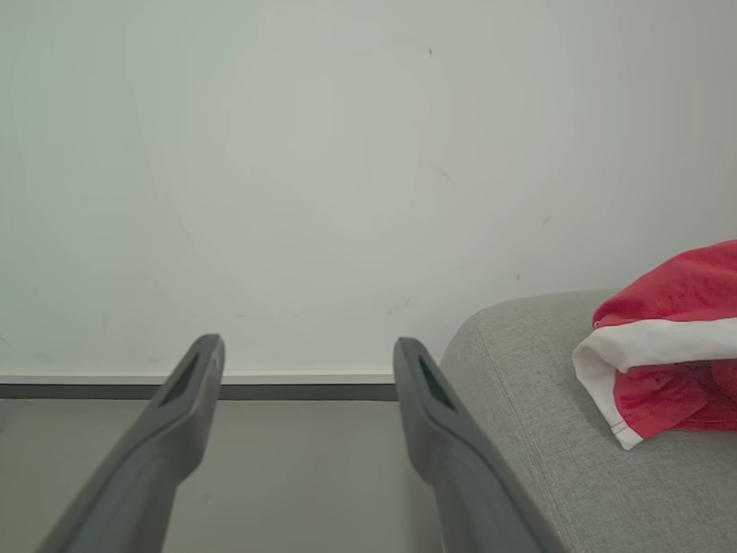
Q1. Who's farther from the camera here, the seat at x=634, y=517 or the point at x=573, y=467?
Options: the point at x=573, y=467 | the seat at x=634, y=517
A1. the point at x=573, y=467

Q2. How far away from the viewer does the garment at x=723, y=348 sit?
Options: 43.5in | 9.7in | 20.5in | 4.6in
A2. 9.7in

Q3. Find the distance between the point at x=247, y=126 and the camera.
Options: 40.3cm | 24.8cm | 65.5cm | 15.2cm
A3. 65.5cm

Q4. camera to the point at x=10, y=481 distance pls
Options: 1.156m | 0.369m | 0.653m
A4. 0.653m

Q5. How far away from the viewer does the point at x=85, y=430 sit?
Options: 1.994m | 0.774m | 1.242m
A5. 0.774m

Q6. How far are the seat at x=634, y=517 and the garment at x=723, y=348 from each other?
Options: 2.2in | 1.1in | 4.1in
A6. 4.1in

